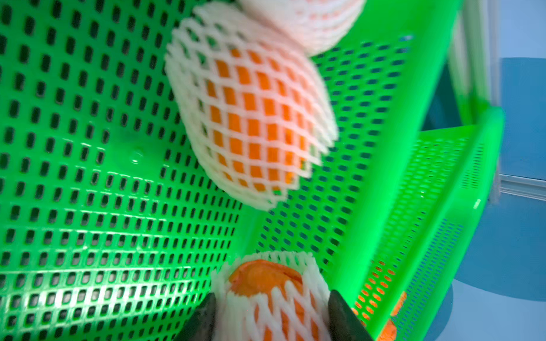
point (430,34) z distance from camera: 0.114 metres.
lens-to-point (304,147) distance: 0.104 metres.
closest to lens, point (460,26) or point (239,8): Point (239,8).
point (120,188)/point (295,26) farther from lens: Point (120,188).
